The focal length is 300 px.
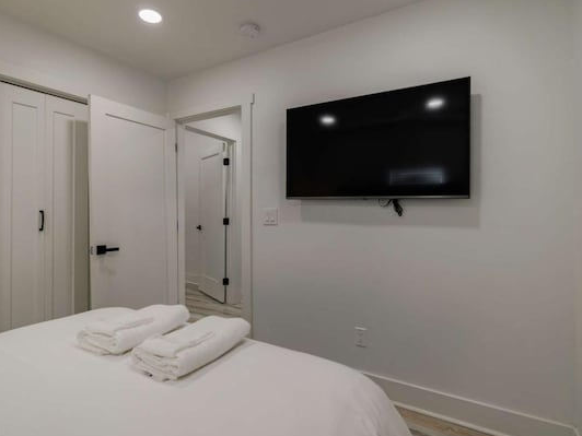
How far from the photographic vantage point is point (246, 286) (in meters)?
2.57

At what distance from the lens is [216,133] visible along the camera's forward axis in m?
3.70

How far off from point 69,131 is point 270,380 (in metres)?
2.49

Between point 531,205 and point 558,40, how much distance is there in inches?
33.8

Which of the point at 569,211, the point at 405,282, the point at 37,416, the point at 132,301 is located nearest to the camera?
the point at 37,416

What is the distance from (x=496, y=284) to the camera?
177 cm

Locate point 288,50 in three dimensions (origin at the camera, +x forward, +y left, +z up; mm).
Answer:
(2365, 27, 1316)

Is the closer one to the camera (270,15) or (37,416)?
(37,416)

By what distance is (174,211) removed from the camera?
3.00 m

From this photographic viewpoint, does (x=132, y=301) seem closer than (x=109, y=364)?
No

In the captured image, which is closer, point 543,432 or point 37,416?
point 37,416

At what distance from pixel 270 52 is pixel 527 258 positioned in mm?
2250

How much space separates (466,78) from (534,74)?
0.33m

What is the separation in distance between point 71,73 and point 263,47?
151cm

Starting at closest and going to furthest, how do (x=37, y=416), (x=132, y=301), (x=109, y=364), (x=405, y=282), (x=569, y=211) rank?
(x=37, y=416)
(x=109, y=364)
(x=569, y=211)
(x=405, y=282)
(x=132, y=301)

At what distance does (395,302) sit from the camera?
202cm

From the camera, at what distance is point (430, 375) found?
1929 mm

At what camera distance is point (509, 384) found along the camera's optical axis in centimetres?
175

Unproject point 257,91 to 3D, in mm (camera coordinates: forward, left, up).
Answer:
(2498, 284, 1058)

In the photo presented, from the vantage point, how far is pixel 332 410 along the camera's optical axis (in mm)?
884

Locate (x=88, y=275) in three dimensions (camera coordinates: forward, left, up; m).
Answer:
(2.47, 1.71, -0.49)

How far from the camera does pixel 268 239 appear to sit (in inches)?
97.9

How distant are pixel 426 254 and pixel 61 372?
6.23ft
